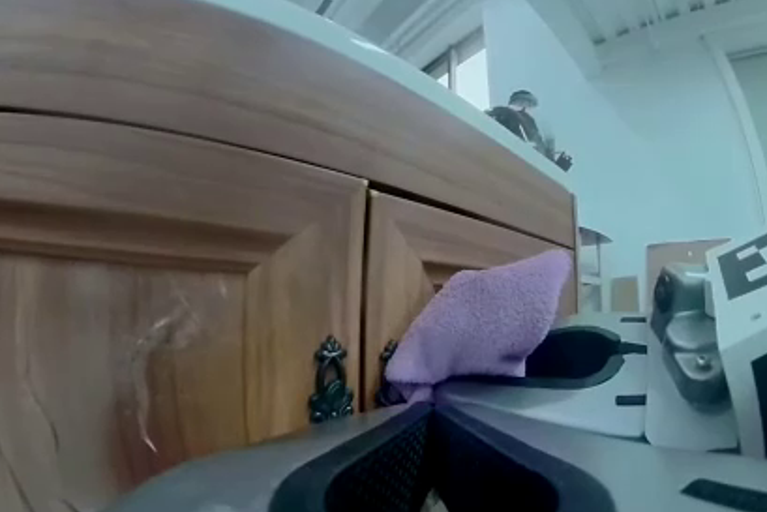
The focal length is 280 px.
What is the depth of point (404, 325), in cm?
15.1
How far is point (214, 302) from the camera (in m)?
0.099
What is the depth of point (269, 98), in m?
0.109
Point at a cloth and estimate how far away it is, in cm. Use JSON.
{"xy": [488, 317], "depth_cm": 12.3}
